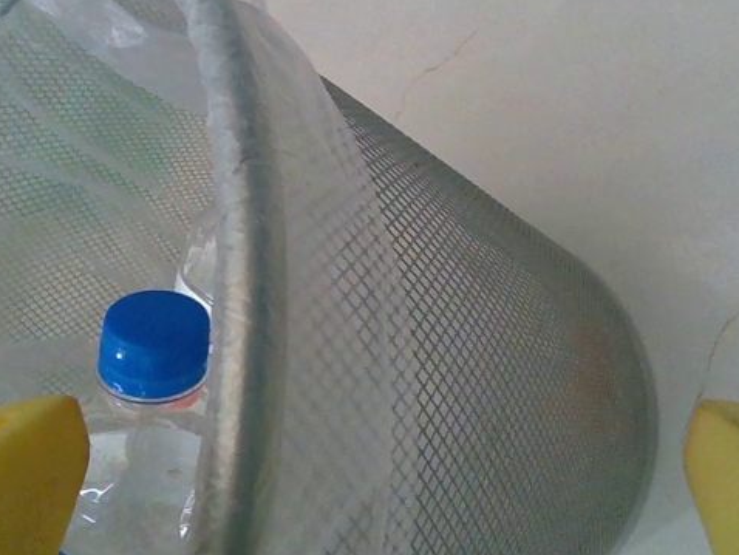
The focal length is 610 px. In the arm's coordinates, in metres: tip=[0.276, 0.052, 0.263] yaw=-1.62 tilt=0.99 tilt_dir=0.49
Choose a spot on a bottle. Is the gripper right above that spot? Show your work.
Bottle: at (127, 531)
Spot straight below the gripper: (386, 427)
Error right in the image ~ -0.116 m
Error up in the image ~ -0.031 m
Image right, in the arm's axes = (cos(yaw), sin(yaw)) = (cos(-1.62), sin(-1.62)) = (-0.049, -0.999)
Image up, in the arm's axes = (-sin(yaw), cos(yaw)) = (0.999, -0.049)
Move = error right * image right + error up * image up = -0.116 * (-0.049, -0.999) + (-0.031) * (0.999, -0.049) = (-0.025, 0.117) m
New position = tip + move = (0.276, 0.052) + (-0.025, 0.117) = (0.251, 0.169) m
Distance to move = sqrt((-0.025)**2 + 0.117**2) = 0.120 m
Lined up (within 0.02 m)? 0.120 >= 0.02, so no
